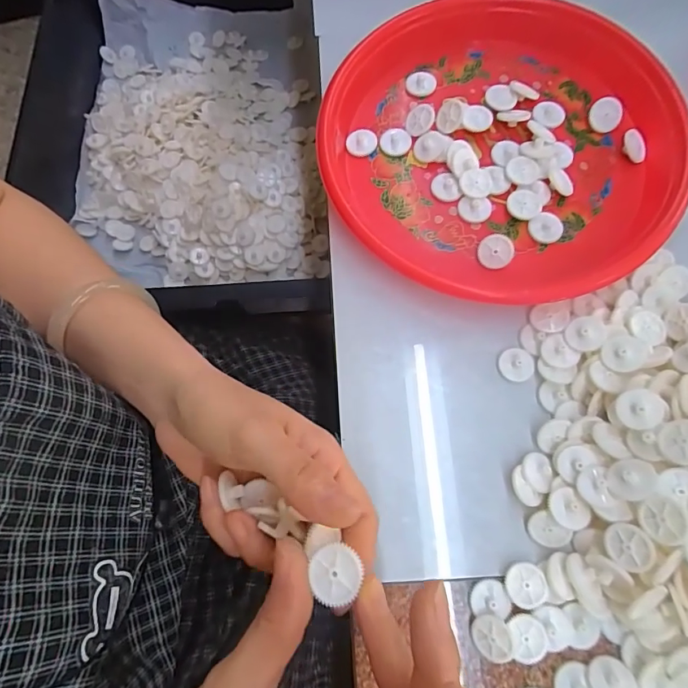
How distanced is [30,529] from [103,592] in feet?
0.15

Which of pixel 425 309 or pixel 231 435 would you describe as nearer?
pixel 231 435

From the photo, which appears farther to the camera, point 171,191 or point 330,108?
point 171,191

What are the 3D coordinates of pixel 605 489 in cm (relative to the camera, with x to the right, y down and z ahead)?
(13.5, 7.5, 22.8)

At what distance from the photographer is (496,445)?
0.857 feet

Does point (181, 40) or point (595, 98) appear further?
point (181, 40)

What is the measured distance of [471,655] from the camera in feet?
0.77

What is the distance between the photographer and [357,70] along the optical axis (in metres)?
0.32

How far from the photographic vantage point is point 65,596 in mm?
190

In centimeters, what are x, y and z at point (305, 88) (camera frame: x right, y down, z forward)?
(-5.0, -33.5, 58.2)

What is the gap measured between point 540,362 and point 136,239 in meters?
0.47

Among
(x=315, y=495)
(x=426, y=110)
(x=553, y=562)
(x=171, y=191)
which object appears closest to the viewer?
(x=315, y=495)

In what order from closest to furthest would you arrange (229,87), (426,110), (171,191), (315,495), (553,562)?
(315,495) < (553,562) < (426,110) < (171,191) < (229,87)

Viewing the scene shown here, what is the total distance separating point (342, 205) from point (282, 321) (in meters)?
0.22

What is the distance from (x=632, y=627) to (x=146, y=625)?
268mm

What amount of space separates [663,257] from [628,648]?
222 millimetres

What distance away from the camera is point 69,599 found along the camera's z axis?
0.626 ft

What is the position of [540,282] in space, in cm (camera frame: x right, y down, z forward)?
(11.6, -3.7, 26.3)

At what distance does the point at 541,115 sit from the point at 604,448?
233 mm

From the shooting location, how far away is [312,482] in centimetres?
17.9

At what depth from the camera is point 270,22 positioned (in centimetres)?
61.5

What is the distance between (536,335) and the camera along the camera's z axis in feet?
0.90

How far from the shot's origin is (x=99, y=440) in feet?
0.74
